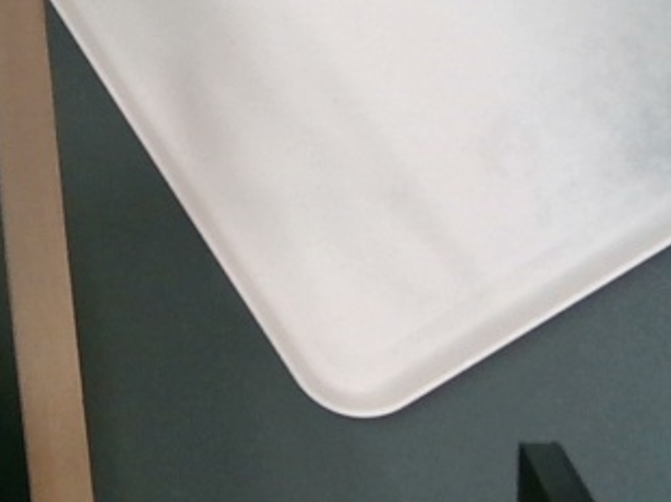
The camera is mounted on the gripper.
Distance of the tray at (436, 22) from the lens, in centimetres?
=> about 35.7 cm
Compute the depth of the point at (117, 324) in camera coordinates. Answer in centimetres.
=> about 39.7 cm
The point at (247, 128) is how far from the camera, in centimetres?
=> about 37.3 cm
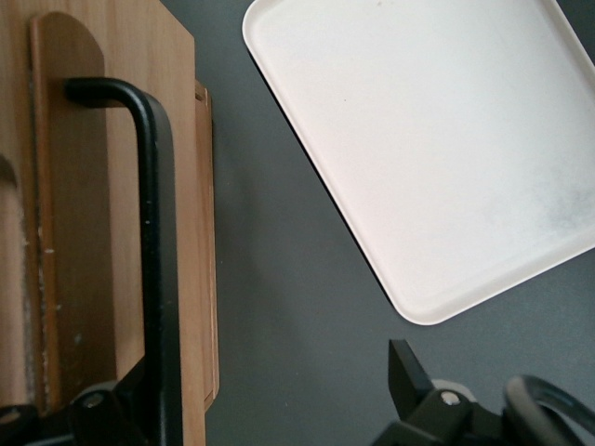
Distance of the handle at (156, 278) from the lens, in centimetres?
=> about 11.4 cm
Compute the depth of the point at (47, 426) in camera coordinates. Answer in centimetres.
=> about 9.7 cm
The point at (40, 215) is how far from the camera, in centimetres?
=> about 11.3 cm
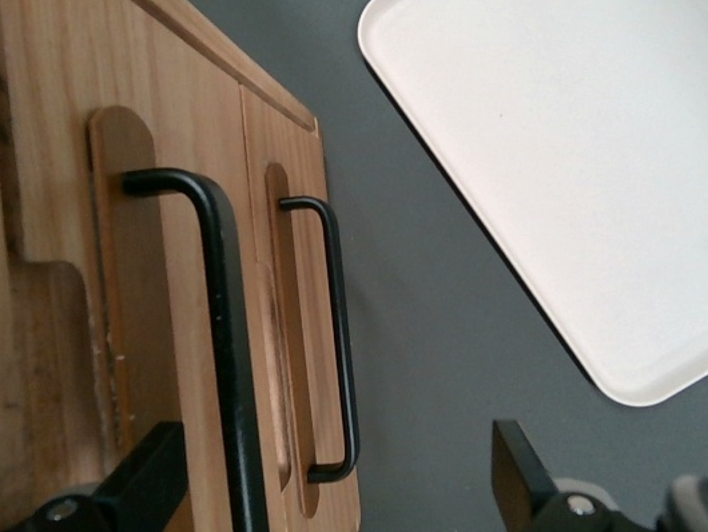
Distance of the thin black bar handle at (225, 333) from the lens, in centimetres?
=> about 15.9 cm
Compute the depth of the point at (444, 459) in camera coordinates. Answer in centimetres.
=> about 42.1 cm
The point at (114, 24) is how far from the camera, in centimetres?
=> about 16.7 cm
